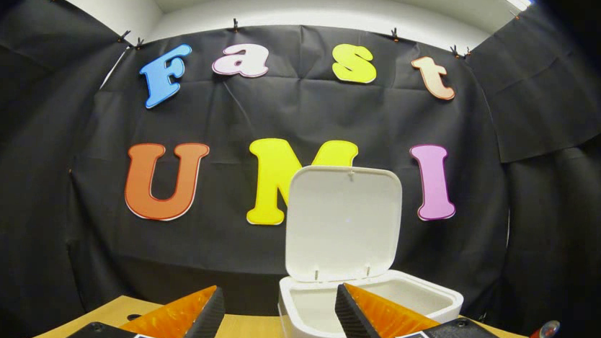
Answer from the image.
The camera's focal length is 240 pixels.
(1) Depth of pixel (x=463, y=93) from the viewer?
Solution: The range from the camera to pixel (x=463, y=93) is 787 mm.
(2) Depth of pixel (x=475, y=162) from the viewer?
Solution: The range from the camera to pixel (x=475, y=162) is 696 mm.
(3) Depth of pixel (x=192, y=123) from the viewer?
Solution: The range from the camera to pixel (x=192, y=123) is 689 mm.
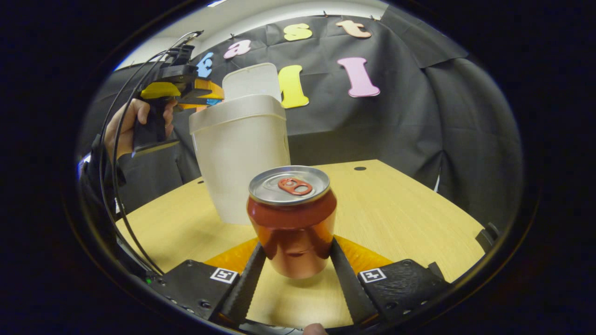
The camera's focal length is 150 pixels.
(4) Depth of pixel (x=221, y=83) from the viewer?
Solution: The range from the camera to pixel (x=221, y=83) is 724 mm.
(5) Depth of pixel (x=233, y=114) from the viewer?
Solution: The range from the camera to pixel (x=233, y=114) is 230 mm.
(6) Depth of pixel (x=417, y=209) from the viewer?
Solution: The range from the camera to pixel (x=417, y=209) is 250 mm.
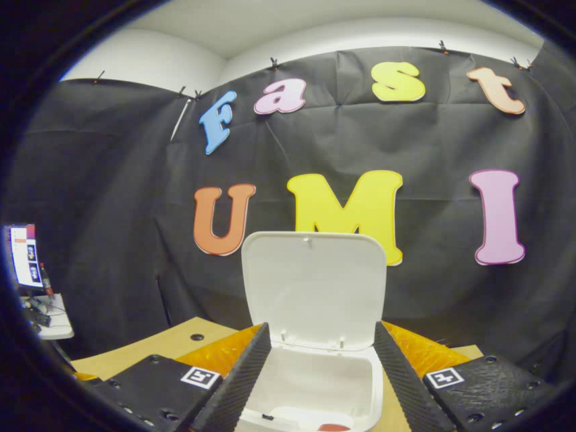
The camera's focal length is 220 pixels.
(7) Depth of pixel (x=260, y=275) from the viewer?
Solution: The range from the camera to pixel (x=260, y=275) is 282 mm.
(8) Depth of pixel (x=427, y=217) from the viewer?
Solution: The range from the camera to pixel (x=427, y=217) is 482 mm.
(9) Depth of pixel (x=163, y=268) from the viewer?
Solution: The range from the camera to pixel (x=163, y=268) is 963 mm.
